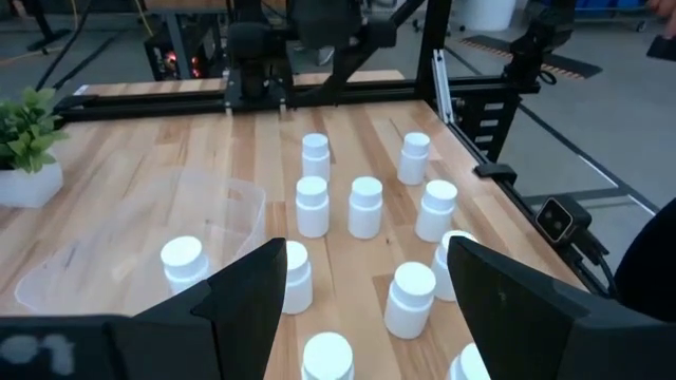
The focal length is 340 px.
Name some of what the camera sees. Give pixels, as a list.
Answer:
- clear wall [238, 206]

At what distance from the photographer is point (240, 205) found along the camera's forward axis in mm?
432

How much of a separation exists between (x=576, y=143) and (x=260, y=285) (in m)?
2.790

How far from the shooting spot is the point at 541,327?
0.064 metres

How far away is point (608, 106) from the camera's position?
9.159 ft

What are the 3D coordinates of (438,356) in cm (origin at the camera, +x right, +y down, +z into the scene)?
(9.1, 15.0, 31.4)

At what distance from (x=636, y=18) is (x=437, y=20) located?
652.1 cm

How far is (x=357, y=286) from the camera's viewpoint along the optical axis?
0.373 m

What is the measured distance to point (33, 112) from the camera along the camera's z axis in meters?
0.428

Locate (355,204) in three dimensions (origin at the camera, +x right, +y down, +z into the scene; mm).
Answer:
(18, 13, 401)

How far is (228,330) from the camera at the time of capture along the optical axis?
0.208 feet

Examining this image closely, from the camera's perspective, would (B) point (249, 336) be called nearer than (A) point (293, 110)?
Yes

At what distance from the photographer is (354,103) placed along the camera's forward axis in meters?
0.746

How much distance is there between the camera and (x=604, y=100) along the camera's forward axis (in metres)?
2.866

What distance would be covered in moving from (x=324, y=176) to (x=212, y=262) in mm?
193

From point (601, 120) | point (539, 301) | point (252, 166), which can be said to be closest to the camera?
point (539, 301)

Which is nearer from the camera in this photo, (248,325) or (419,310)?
(248,325)

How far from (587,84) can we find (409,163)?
356.7 cm
